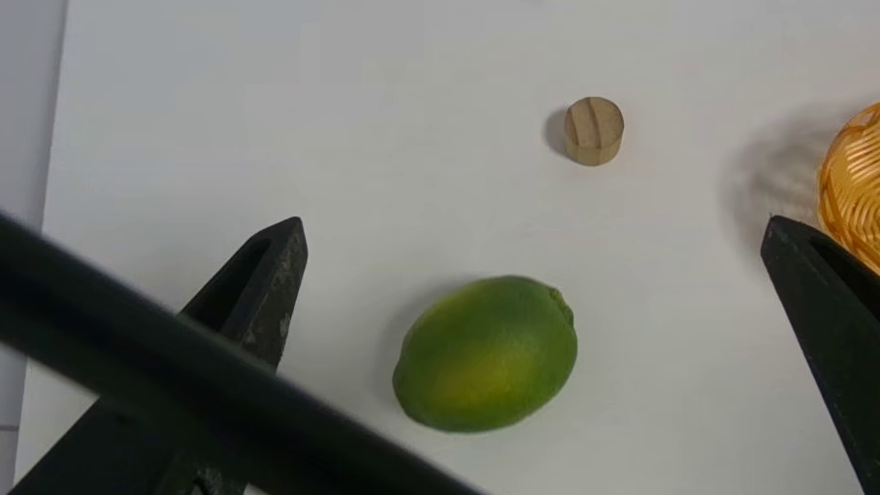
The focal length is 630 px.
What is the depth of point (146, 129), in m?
0.381
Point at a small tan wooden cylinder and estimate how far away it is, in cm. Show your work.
Location: (591, 119)
Endpoints: (593, 97), (593, 165)
Span in the image = 165 - 97 = 68 px
True span ≈ 3.6 cm
Depth = focal length * true span / span in the image = 630 * 3.6 / 68 = 33.4 cm
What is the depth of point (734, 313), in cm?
31.1
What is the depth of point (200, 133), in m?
0.376
